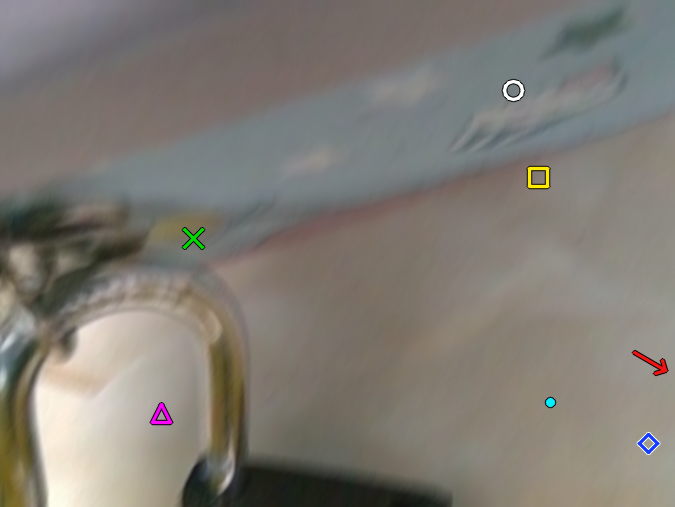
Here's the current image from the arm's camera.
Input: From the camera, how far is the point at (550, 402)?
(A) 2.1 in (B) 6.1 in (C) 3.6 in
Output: C
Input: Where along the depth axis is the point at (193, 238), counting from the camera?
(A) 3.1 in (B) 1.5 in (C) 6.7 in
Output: A
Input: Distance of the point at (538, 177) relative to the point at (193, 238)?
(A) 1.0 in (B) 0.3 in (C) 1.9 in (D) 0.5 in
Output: C
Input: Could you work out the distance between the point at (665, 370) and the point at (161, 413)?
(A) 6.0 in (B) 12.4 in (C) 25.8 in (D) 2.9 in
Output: D
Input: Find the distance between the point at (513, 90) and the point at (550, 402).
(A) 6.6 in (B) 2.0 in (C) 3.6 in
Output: B
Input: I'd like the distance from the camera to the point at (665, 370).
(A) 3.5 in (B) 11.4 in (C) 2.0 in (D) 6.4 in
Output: A
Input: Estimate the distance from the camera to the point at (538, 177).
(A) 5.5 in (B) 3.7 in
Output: B
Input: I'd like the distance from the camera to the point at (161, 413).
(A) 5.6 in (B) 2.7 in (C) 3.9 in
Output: C
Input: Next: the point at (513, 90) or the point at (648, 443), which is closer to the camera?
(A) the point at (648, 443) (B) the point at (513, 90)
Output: B
